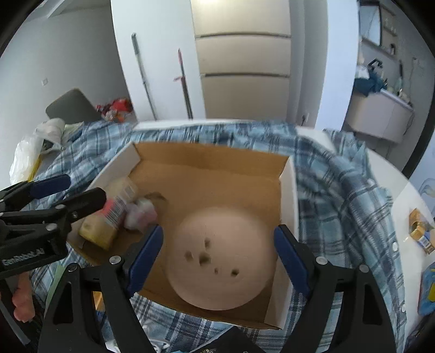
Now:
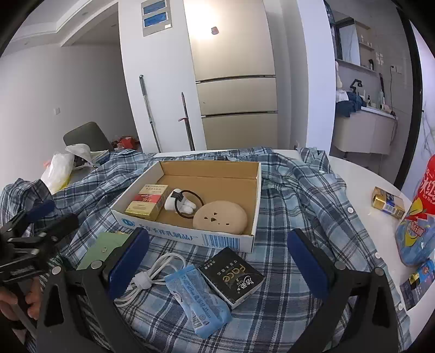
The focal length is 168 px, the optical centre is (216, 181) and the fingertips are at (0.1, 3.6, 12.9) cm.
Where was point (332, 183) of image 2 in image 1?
[382, 204]
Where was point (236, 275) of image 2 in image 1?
out of view
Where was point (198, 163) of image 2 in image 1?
[189, 146]
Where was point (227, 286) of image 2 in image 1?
out of view
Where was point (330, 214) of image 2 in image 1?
[383, 266]
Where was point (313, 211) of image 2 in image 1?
[360, 252]
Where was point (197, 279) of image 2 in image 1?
out of view
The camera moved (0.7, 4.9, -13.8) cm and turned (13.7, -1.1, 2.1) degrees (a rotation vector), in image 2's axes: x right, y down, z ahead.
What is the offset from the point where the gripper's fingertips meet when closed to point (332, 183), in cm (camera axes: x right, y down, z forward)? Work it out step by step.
In image 1: (382, 204)
Lens distortion: too large to triangulate
Depth ≈ 25.8 cm
Right of the camera ≈ 21.5 cm
Down from the camera ≈ 0.4 cm
From the fingertips = (right, down, depth) − fingertips = (21.5, 0.4, 25.8) − (0.1, 3.6, 12.9) = (21.4, -3.2, 12.9) cm
Between the fingers? no
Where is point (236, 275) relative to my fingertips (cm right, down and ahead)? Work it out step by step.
In image 1: out of view, so can't triangulate
Depth ≈ 16.1 cm
Right of the camera ≈ 2.1 cm
Down from the camera ≈ 10.3 cm
From the fingertips = (right, down, depth) − fingertips = (2.1, 10.3, 16.1) − (0.1, 3.6, 12.9) = (2.0, 6.7, 3.2) cm
Between the fingers? no
